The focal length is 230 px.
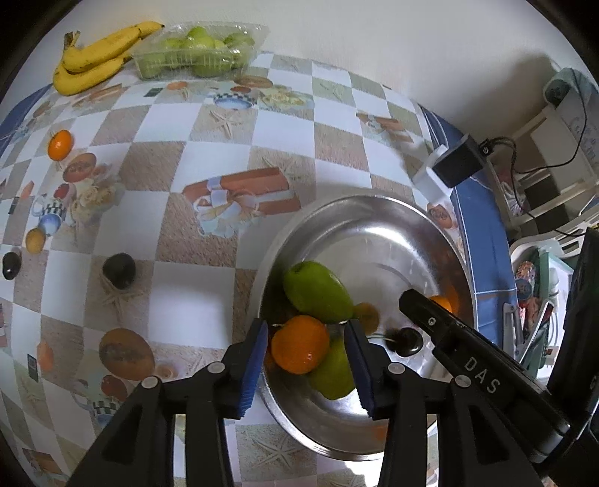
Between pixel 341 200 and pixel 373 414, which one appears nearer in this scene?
pixel 373 414

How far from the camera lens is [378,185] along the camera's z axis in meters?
0.241

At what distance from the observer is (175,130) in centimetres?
18.2

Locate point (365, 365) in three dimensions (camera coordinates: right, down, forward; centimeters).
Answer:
(2.5, 4.1, 8.4)

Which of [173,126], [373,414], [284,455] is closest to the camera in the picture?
[373,414]

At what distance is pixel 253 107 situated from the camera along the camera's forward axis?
0.217 metres

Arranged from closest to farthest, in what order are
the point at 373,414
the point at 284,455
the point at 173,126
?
the point at 373,414, the point at 284,455, the point at 173,126

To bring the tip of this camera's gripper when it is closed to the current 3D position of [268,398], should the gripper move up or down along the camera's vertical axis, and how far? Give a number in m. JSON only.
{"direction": "down", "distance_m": 0.049}

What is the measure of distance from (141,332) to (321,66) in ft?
1.440

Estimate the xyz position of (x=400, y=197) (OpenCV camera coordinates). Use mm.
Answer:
(92, -63, 201)

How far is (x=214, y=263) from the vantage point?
6.60 inches

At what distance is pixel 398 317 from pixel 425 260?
72 mm

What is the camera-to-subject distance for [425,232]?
21.6 centimetres

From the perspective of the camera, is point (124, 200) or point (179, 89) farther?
point (179, 89)

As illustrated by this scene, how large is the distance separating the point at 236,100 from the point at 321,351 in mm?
274

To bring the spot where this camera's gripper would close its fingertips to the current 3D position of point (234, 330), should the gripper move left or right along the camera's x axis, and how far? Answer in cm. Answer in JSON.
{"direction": "left", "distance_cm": 5.1}

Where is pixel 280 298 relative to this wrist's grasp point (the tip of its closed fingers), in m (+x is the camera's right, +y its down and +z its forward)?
(-0.016, -0.009, 0.034)

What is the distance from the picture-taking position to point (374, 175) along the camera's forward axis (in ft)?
0.800

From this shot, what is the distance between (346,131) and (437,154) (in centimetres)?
14.0

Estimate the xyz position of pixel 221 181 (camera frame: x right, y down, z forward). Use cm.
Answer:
(-7.2, -7.2, 18.5)

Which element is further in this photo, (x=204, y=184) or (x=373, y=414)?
(x=204, y=184)

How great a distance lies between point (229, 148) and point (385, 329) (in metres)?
0.226

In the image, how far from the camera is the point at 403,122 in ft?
0.993

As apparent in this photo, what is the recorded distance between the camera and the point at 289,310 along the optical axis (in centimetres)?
16.9

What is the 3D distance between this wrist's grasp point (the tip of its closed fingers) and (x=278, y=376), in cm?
4.9

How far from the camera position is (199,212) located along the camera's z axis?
0.172 metres

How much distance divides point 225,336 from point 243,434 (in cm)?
8.1
